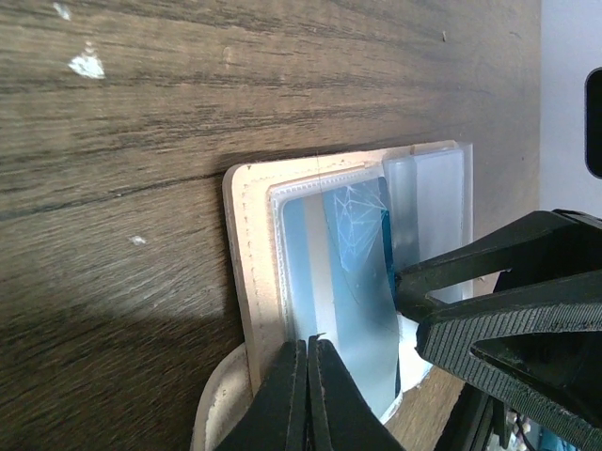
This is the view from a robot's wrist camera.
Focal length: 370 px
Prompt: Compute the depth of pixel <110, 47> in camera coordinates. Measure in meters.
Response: 0.062 meters.

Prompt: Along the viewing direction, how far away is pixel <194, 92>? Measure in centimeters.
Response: 7.6 centimeters.

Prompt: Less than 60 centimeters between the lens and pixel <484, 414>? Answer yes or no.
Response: Yes.

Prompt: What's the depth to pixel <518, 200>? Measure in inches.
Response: 16.2 inches.

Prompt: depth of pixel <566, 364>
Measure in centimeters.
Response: 12.4 centimeters.

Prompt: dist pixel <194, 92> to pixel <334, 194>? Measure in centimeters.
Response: 4.7 centimeters.

